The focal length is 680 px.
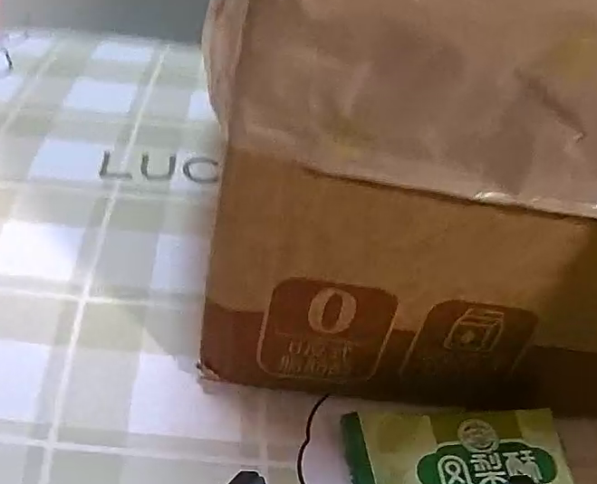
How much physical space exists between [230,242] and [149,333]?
67 millimetres

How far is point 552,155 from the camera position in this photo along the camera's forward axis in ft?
0.492

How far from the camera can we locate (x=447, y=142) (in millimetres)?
149

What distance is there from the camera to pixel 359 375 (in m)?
0.205

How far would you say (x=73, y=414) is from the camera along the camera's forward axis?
193 mm

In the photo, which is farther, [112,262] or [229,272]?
[112,262]

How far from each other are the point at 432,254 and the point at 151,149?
0.569 feet

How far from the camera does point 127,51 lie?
14.86 inches

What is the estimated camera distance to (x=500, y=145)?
0.149 metres

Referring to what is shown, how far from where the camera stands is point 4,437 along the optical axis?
18.2 cm

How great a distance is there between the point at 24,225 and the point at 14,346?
0.201ft

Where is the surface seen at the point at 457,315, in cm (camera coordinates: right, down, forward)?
(4.5, 2.0, 18.7)

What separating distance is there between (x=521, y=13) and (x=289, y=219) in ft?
0.240

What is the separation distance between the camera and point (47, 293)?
227 millimetres

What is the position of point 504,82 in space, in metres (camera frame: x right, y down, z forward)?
(0.043, -0.035, 0.139)

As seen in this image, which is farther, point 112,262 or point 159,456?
point 112,262

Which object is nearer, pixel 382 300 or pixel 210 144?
pixel 382 300

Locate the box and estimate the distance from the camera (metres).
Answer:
[485,278], 0.177 metres
